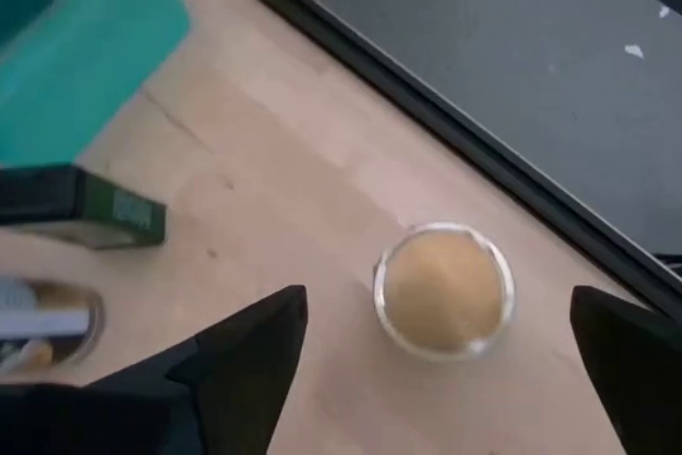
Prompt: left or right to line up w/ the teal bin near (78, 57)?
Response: Left.

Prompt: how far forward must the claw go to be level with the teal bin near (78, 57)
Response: It's 7.6in.

